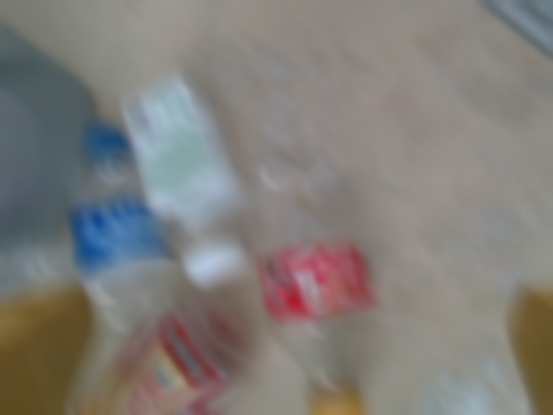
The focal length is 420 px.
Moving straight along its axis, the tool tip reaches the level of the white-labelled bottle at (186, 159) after 192 mm.
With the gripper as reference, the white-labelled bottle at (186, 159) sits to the left.
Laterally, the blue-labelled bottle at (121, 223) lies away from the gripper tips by 127 mm left.
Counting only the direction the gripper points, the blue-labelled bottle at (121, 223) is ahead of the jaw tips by 170 mm.
